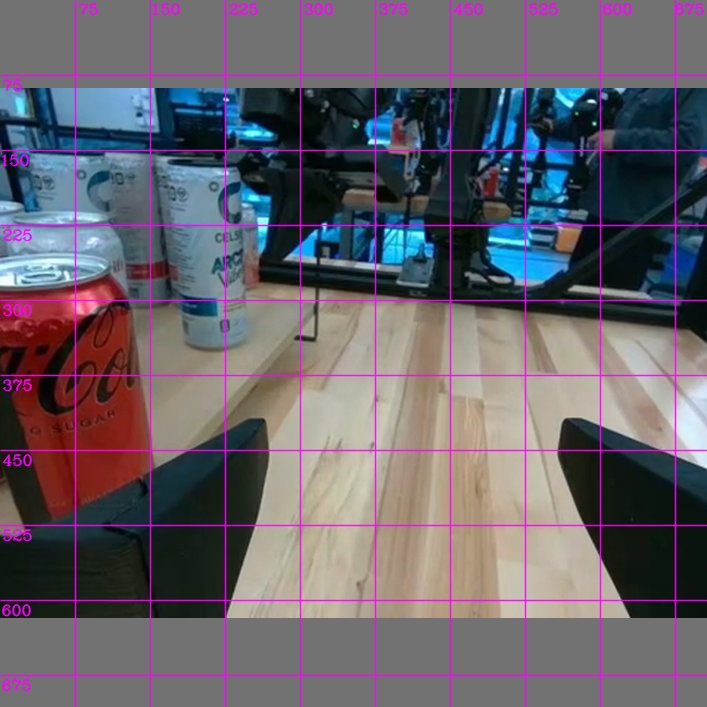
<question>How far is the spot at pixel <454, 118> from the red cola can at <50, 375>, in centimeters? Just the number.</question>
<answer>63.0</answer>
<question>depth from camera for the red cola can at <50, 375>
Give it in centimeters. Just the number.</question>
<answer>19.8</answer>
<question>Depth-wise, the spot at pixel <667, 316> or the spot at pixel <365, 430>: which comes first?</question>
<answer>spot at pixel <365, 430></answer>
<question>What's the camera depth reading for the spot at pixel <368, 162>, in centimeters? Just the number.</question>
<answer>37.3</answer>
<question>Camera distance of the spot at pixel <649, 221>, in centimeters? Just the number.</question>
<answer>67.1</answer>
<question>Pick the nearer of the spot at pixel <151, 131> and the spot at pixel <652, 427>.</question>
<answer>spot at pixel <652, 427></answer>
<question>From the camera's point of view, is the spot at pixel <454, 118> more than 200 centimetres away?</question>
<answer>nope</answer>
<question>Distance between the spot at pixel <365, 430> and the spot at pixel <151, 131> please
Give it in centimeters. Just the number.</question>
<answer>526.9</answer>
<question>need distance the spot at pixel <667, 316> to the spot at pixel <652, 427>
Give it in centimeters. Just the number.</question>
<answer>35.1</answer>
